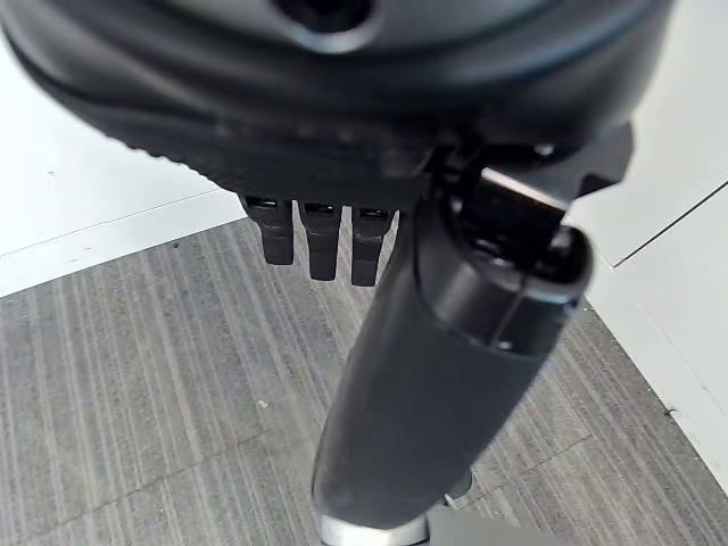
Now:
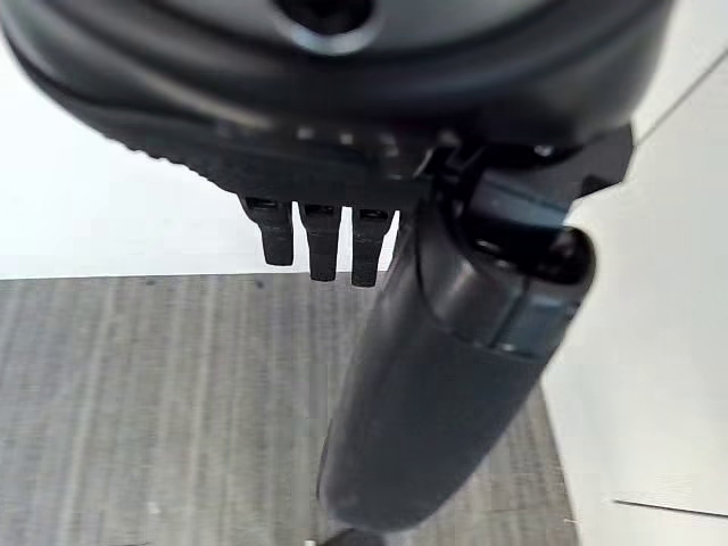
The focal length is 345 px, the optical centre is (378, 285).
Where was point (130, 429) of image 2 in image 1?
[212, 358]
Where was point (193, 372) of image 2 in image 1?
[246, 301]
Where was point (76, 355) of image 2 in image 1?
[137, 321]
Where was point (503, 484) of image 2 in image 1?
hidden
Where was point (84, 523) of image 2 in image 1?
[206, 437]
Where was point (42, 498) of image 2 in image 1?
[160, 434]
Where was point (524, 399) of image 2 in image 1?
on the gripper
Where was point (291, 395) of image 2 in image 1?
[334, 292]
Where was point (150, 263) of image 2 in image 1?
[170, 227]
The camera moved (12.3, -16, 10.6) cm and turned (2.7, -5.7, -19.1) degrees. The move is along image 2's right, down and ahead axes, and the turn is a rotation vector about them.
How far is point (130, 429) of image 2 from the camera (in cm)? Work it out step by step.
In image 1: (212, 358)
Lens distortion: small
With the camera's turn undone = (212, 358) rotated by (-2.7, 5.7, 19.1) degrees = (234, 320)
Disparity in y = 320 - 429 = -109 px
Pixels from centre = 320 - 285 = 35 px
Depth = (focal length · move down - pixels from centre · move ahead) / disparity = (345 · (-16) - 35 · 10.6) / (-109) = (-5520 - 371) / (-109) = -5891 / (-109) = 54.0 cm
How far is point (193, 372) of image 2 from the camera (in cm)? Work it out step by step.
In image 1: (246, 301)
Lens distortion: small
With the camera's turn undone = (246, 301) rotated by (-2.7, 5.7, 19.1) degrees = (283, 279)
Disparity in y = 279 - 372 = -93 px
Pixels from centre = 279 - 285 = -6 px
Depth = (focal length · move down - pixels from centre · move ahead) / disparity = (345 · (-16) - (-6) · 10.6) / (-93) = (-5520 - (-63.6)) / (-93) = -5456.4 / (-93) = 58.7 cm
